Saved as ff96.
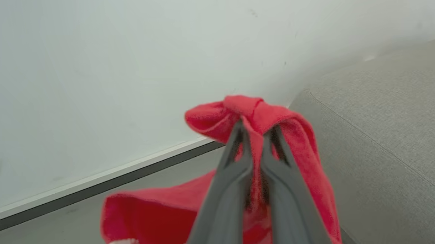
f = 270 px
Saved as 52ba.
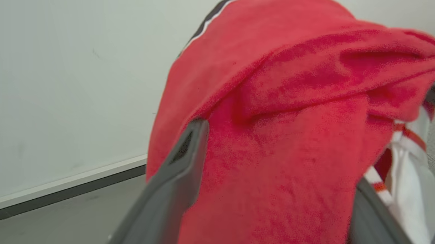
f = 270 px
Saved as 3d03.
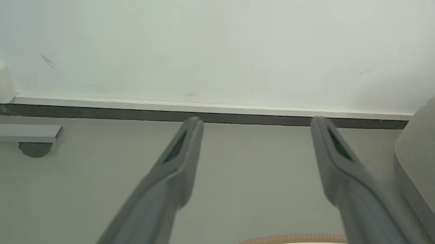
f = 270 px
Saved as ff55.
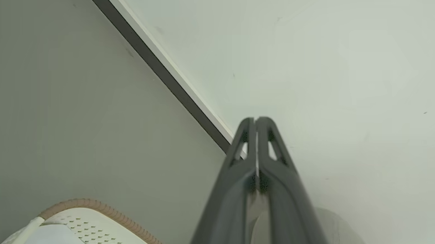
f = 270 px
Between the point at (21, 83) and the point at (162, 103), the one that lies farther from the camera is the point at (162, 103).
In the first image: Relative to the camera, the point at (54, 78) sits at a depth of 23.1in.
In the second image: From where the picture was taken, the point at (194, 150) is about 3.4in away.
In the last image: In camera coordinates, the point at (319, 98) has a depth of 28.0in.
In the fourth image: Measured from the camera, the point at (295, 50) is 25.4in away.
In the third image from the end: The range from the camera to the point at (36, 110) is 23.0in.
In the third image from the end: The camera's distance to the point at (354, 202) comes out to 2.7in.
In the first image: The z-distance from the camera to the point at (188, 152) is 34.4in.
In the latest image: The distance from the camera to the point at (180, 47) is 28.6in.
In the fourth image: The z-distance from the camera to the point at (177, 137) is 30.9in.
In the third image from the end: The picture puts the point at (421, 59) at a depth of 3.4in.
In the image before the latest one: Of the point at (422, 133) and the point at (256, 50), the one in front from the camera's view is the point at (422, 133).
